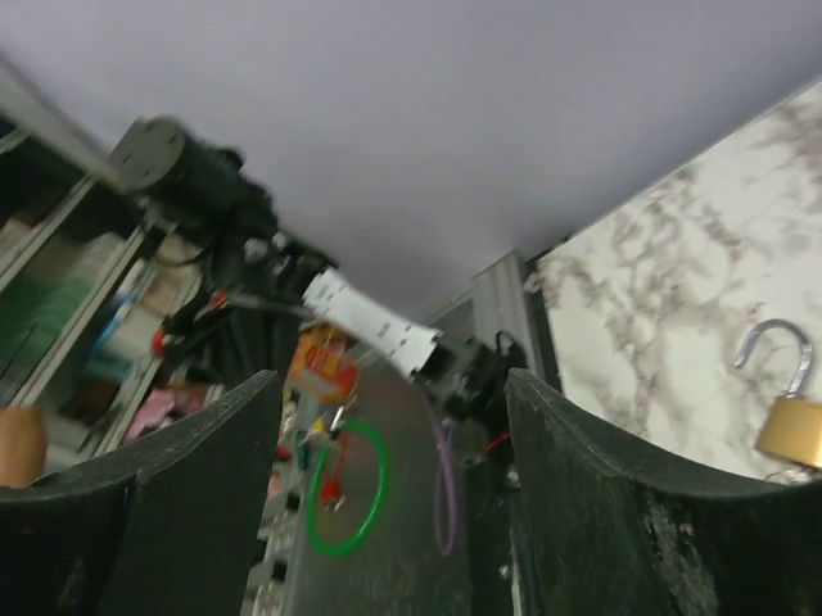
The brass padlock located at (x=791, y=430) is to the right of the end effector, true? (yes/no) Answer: yes
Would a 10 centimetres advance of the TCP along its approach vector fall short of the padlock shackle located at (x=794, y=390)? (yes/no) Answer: yes
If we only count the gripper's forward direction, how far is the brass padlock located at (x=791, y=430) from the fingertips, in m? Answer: 0.096 metres
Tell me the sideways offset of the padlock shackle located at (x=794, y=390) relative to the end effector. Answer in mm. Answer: 328 millimetres to the right
